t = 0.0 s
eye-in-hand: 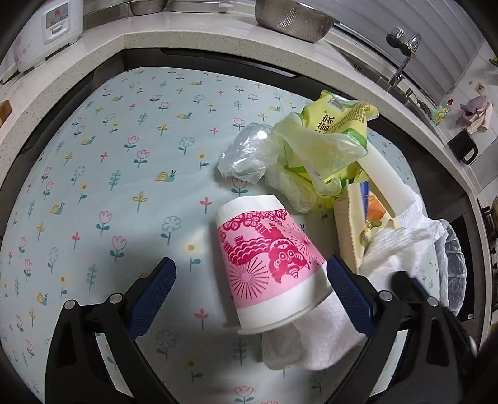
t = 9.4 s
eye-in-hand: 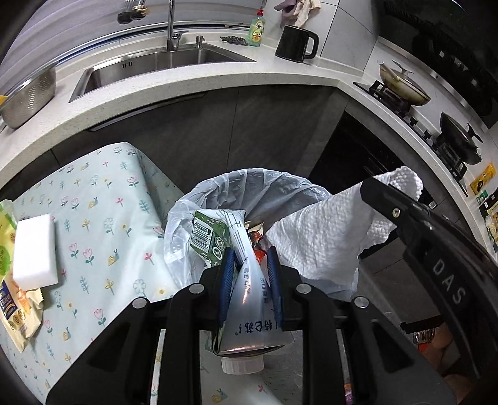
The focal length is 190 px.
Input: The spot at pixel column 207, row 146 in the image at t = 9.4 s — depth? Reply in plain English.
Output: 568mm from the camera.
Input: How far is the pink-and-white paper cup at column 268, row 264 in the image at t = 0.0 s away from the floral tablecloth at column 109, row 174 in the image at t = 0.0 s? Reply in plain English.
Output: Best guess: 177mm.
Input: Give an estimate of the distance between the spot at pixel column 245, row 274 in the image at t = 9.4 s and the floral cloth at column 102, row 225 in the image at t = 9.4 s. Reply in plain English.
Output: Just about 210mm.
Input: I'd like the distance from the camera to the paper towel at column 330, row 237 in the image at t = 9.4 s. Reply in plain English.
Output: 149mm or so.
